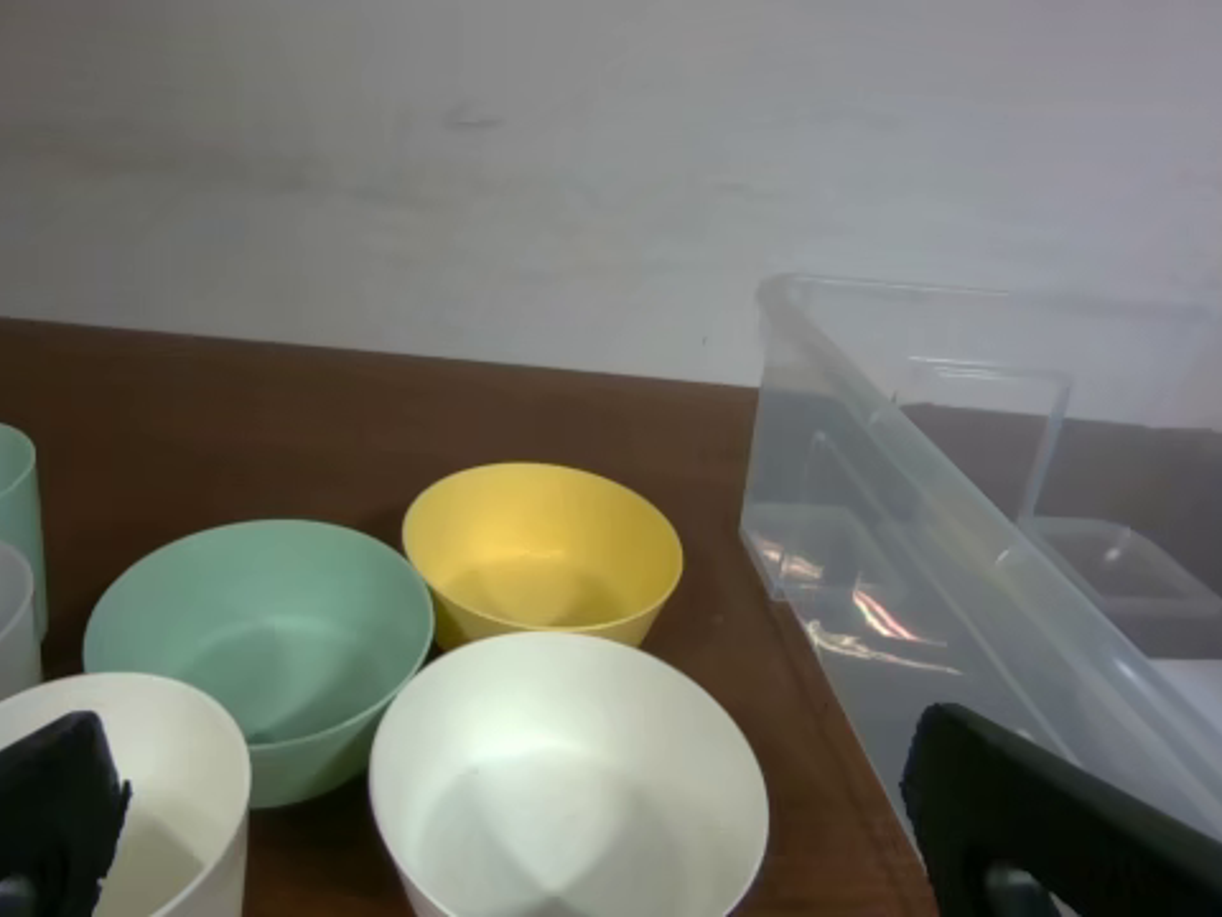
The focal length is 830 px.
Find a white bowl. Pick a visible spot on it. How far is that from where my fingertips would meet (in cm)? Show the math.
Where the fingertips would meet: pixel (514, 753), depth ≈ 9.5 cm
White bowl: pixel (574, 793), depth ≈ 28.8 cm
Forward = object depth − fingertip depth = 28.8 − 9.5 = 19.3 cm
Right of the fingertips ≈ 1.9 cm
Down from the fingertips ≈ 8.2 cm
Distance = √(forward² + right² + down²) = √(19.3² + 1.9² + 8.2²) = 21.1 cm
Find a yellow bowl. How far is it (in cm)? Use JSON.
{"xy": [546, 551], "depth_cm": 40.9}
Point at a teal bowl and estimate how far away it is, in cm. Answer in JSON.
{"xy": [273, 612], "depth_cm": 34.8}
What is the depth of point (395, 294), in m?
0.601
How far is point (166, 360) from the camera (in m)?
0.579
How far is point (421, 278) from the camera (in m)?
0.596
